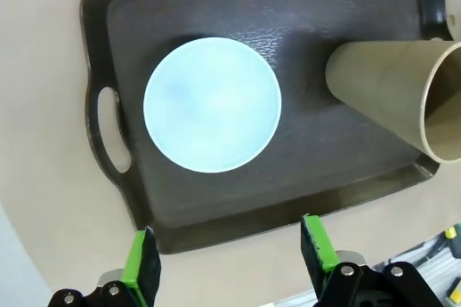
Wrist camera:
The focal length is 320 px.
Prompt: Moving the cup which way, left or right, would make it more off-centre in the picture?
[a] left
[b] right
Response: b

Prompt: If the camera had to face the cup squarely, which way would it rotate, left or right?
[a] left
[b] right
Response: b

